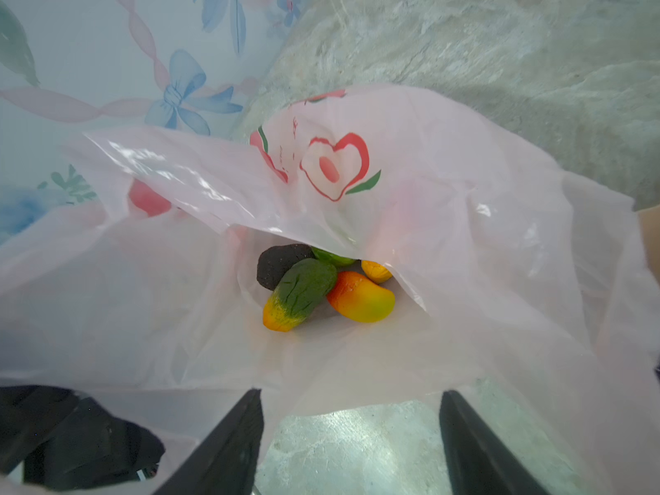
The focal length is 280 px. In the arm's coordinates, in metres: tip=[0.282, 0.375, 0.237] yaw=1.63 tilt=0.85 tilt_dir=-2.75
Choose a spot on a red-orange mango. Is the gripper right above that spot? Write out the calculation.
Red-orange mango: pixel (361, 302)
Going straight down, the gripper lands at: (432, 368)
Gap right in the image ~ -0.058 m
Gap up in the image ~ 0.059 m
Image right, in the arm's axes = (cos(yaw), sin(yaw)) = (cos(1.63), sin(1.63)) = (-0.059, 0.998)
Image up, in the arm's axes = (-sin(yaw), cos(yaw)) = (-0.998, -0.059)
Move = gap right * image right + gap up * image up = -0.058 * (-0.059, 0.998) + 0.059 * (-0.998, -0.059) = (-0.055, -0.061) m
Target = tip + move = (0.282, 0.375) + (-0.055, -0.061) = (0.227, 0.314) m
Length of the move = sqrt((-0.055)**2 + (-0.061)**2) = 0.082 m
Lined up (within 0.02 m)? 0.082 >= 0.02, so no
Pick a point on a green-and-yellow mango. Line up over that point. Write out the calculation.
Green-and-yellow mango: pixel (297, 295)
Going straight down, the gripper lands at: (432, 368)
Gap right in the image ~ -0.110 m
Gap up in the image ~ 0.062 m
Image right, in the arm's axes = (cos(yaw), sin(yaw)) = (cos(1.63), sin(1.63)) = (-0.059, 0.998)
Image up, in the arm's axes = (-sin(yaw), cos(yaw)) = (-0.998, -0.059)
Move = gap right * image right + gap up * image up = -0.110 * (-0.059, 0.998) + 0.062 * (-0.998, -0.059) = (-0.055, -0.113) m
Target = tip + move = (0.282, 0.375) + (-0.055, -0.113) = (0.227, 0.262) m
Length of the move = sqrt((-0.055)**2 + (-0.113)**2) = 0.126 m
Lined up already (within 0.02 m)? 0.126 >= 0.02, so no
